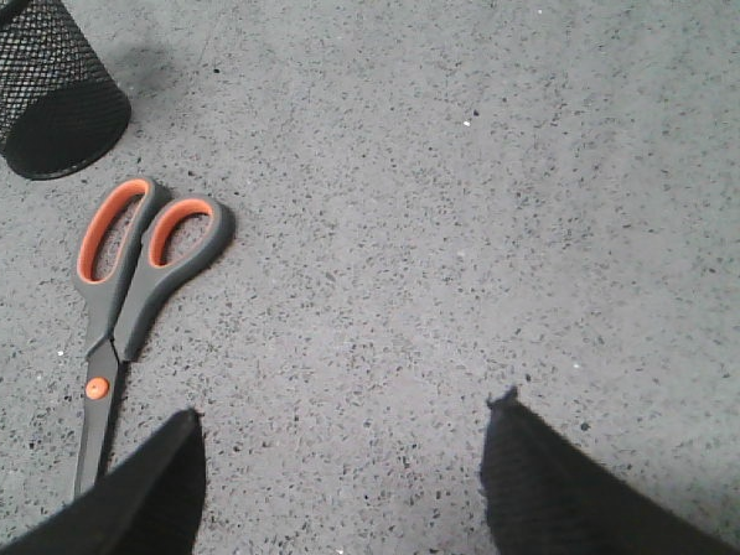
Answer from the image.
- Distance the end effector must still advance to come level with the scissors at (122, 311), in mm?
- approximately 171 mm
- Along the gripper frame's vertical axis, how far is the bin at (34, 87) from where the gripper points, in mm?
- 54 mm up
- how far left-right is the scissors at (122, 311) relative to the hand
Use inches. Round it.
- 4 in to the left
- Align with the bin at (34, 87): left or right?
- left
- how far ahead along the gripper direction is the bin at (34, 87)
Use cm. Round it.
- approximately 25 cm
